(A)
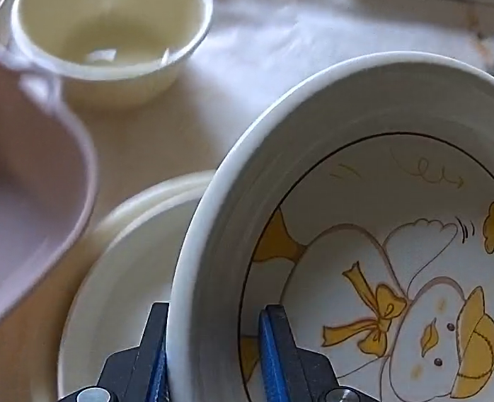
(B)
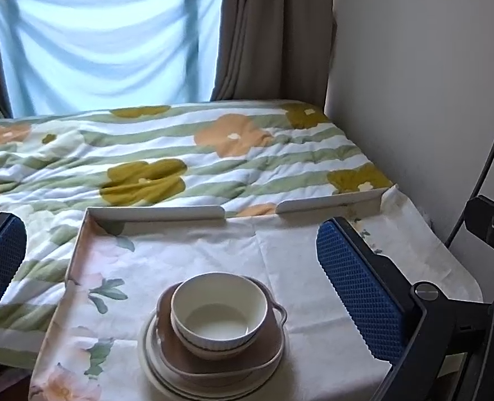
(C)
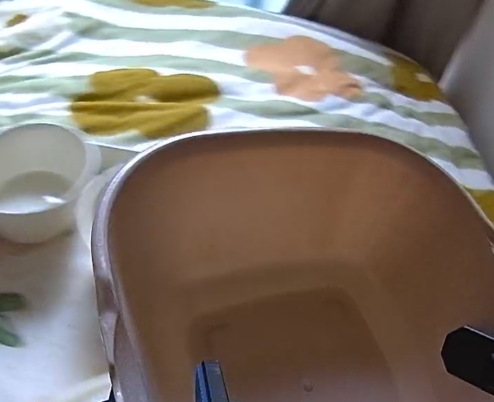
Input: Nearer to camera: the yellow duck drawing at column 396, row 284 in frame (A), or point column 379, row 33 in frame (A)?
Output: yellow duck drawing at column 396, row 284 in frame (A)
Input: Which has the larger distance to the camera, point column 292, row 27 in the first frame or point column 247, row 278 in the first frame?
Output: point column 292, row 27 in the first frame
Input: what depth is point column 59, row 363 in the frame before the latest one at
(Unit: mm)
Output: 399
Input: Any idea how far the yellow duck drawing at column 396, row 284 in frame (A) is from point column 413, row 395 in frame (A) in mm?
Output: 40
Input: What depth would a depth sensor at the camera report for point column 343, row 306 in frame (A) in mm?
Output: 134
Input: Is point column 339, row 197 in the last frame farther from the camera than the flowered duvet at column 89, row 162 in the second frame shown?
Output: no
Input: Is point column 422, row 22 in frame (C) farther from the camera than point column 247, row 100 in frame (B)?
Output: no
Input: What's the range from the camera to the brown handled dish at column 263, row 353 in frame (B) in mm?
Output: 398
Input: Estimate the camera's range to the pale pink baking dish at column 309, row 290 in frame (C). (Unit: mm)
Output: 175
